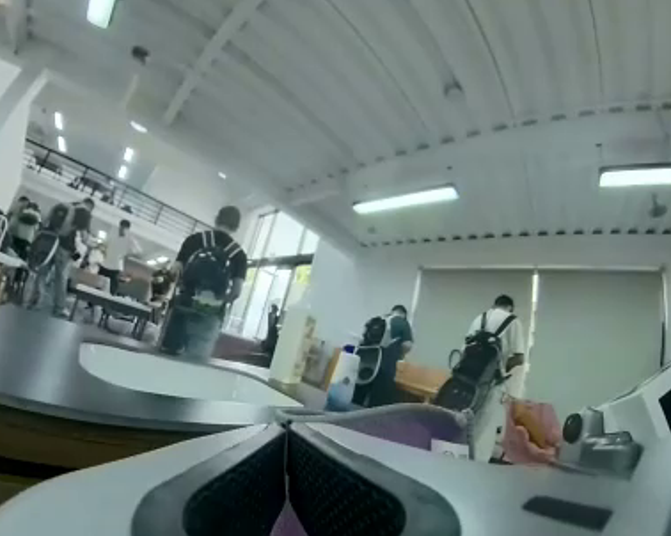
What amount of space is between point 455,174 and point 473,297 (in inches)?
74.52

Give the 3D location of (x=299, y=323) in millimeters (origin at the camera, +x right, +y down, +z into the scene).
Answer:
(-96, 152, 714)

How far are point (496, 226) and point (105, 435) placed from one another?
13.475 feet

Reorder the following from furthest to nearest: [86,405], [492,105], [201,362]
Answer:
[492,105], [201,362], [86,405]

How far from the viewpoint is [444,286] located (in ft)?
13.61

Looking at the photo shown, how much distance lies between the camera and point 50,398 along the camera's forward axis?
0.13m

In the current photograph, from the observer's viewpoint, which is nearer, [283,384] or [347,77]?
[283,384]

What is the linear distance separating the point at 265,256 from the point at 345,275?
5.491 feet

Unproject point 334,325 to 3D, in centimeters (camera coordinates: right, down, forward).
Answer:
(0.1, 103.8, 480.0)

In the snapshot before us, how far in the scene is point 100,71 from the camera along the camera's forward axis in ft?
5.79

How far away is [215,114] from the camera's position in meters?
2.44

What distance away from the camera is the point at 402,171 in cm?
280.2

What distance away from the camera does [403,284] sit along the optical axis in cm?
440.4

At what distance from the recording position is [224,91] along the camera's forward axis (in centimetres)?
215.4

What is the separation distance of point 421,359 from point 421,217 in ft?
6.73

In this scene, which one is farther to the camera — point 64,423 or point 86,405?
point 86,405

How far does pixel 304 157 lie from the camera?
2.98 meters

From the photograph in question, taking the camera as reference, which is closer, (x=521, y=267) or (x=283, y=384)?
(x=283, y=384)

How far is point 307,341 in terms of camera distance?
73.5cm

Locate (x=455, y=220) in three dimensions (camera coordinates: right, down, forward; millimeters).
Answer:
(1619, -638, 3608)

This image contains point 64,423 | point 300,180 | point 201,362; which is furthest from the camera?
point 300,180

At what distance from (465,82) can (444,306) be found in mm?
3046

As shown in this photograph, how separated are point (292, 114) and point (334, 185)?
100.8 centimetres
